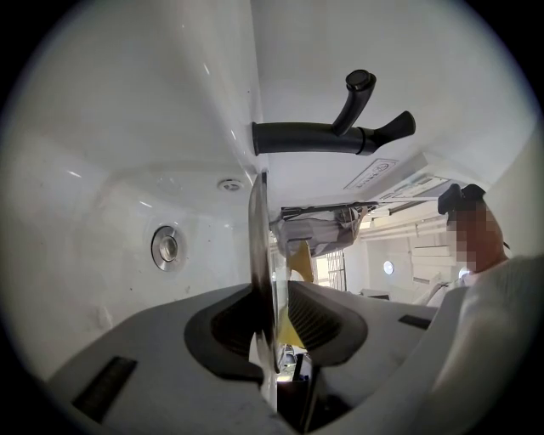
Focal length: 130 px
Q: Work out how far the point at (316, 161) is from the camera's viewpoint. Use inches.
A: I'd say 14.1 inches.
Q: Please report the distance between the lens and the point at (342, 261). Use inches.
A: Approximately 177.5 inches.
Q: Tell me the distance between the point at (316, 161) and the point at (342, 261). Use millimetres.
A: 5274 millimetres
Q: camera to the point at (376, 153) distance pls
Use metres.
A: Approximately 0.307 metres.
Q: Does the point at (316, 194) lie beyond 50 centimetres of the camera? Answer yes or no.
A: yes
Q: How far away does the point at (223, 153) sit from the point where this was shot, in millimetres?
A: Depth: 97 millimetres.
